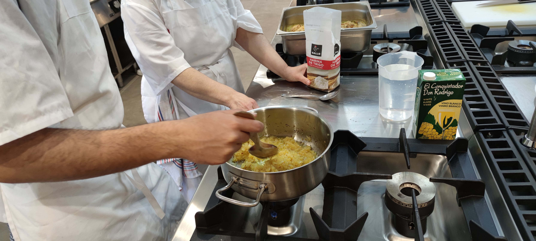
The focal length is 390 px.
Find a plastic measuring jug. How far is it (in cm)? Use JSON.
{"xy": [398, 83], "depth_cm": 105.0}
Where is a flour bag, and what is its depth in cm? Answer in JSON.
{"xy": [322, 47], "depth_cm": 116.1}
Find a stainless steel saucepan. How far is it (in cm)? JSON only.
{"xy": [287, 179], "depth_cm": 75.7}
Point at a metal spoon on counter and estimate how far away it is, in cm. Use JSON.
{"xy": [314, 97], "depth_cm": 126.5}
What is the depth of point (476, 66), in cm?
115.5
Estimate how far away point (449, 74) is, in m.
0.89
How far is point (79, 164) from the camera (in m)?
0.75
